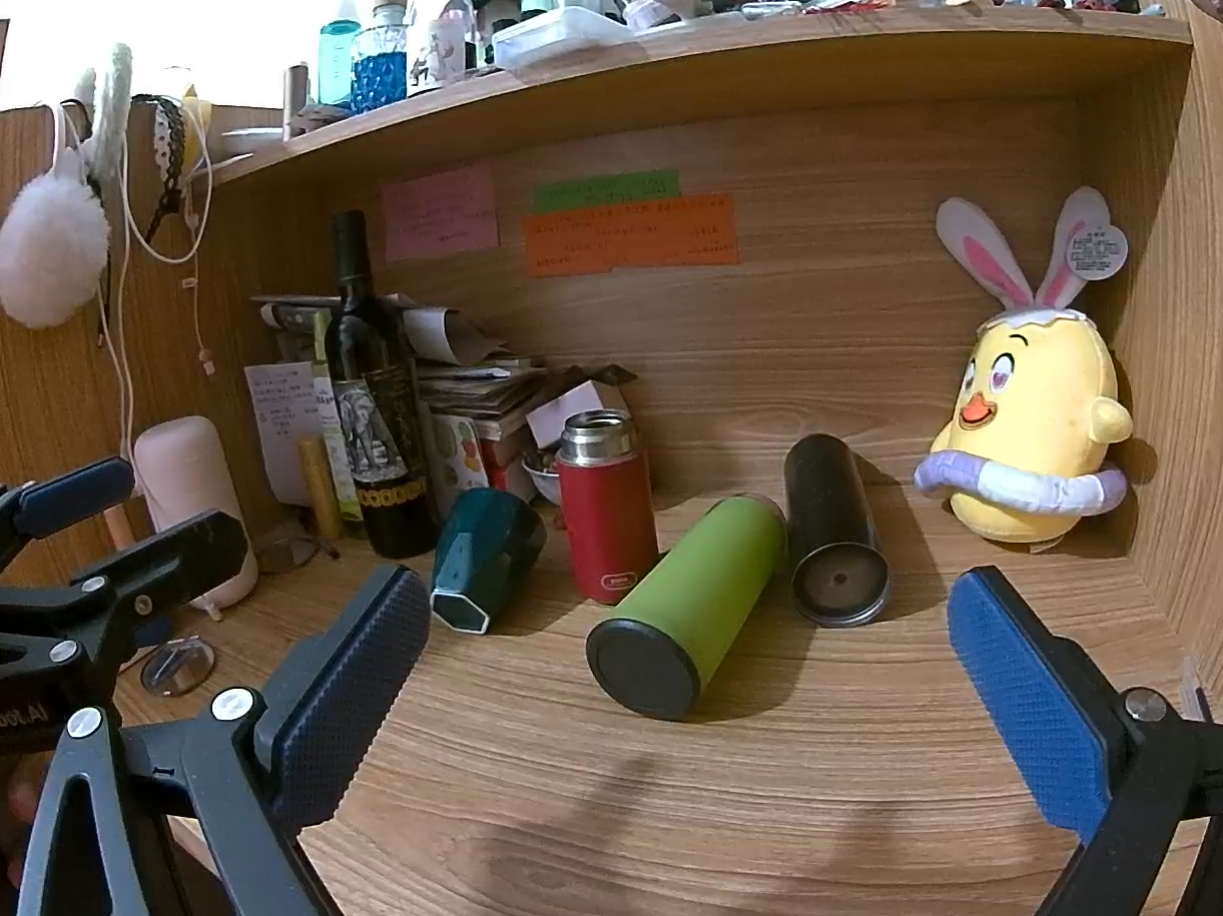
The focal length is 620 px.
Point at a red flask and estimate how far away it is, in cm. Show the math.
Location: (605, 488)
Edges: (564, 513), (651, 500)
Size in pixels = √((651 - 564)² + (513 - 500)²) = 88 px
Real size ≈ 5.9 cm
Distance from the camera = focal length · real size / size in pixels = 620 · 5.9 / 88 = 41.6 cm
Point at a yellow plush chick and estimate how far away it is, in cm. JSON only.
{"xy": [1034, 406], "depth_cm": 37.5}
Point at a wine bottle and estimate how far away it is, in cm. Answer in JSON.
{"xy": [366, 352], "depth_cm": 45.0}
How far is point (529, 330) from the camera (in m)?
0.618
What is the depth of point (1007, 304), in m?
0.474
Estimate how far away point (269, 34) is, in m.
0.621
